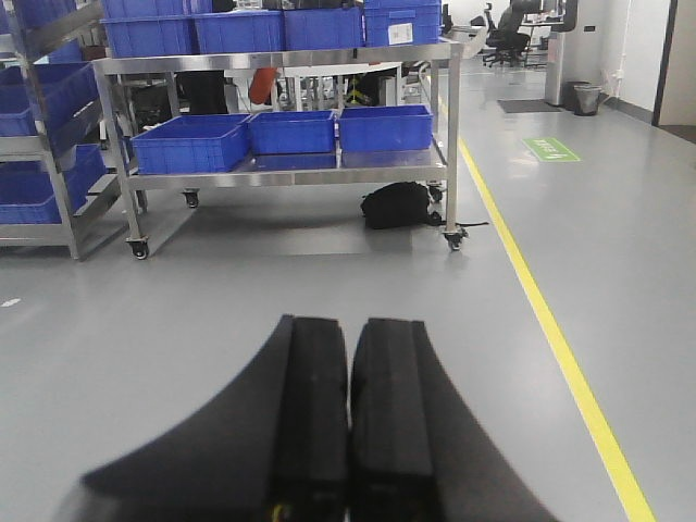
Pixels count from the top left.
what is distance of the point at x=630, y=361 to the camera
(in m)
About 1.60 m
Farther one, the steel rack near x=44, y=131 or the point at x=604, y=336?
The steel rack near x=44, y=131
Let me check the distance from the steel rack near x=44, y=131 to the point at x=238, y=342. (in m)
About 1.22 m
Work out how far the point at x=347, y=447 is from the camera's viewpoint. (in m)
About 0.08 m
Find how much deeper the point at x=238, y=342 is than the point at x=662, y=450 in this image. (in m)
About 0.48 m
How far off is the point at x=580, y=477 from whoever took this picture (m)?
About 1.22 m
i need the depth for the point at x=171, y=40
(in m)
About 2.13 m
